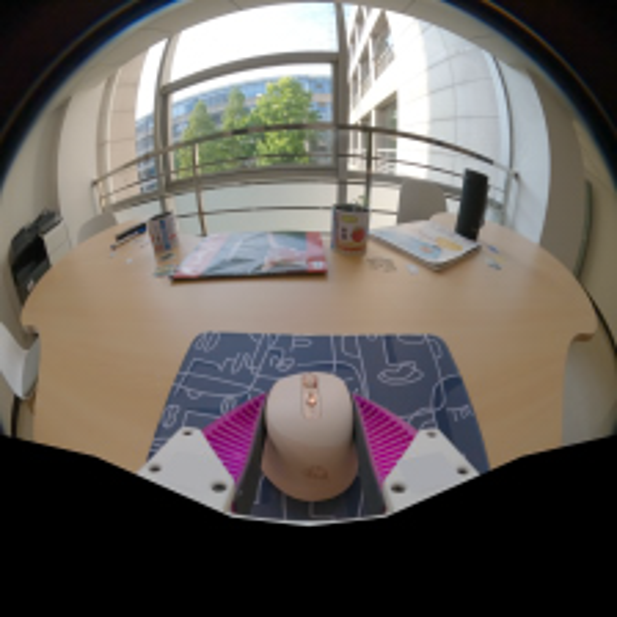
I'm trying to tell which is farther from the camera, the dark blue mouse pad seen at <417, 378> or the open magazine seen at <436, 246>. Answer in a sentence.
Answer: In this photo, of the dark blue mouse pad seen at <417, 378> and the open magazine seen at <436, 246>, the more distant one is the open magazine.
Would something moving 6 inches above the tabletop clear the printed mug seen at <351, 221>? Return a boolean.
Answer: True
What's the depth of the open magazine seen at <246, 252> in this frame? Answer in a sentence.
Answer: The photo places the open magazine seen at <246, 252> at a depth of 18.0 inches.
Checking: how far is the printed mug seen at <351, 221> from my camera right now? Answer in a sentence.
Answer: From the lens, the printed mug seen at <351, 221> is about 16.6 inches away.
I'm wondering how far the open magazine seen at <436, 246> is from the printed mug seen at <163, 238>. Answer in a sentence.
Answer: A string stretched from the printed mug seen at <163, 238> to the open magazine seen at <436, 246> would measure 25.2 inches.
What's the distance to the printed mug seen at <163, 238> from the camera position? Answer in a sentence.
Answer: Relative to the camera, the printed mug seen at <163, 238> sits at a depth of 19.2 inches.
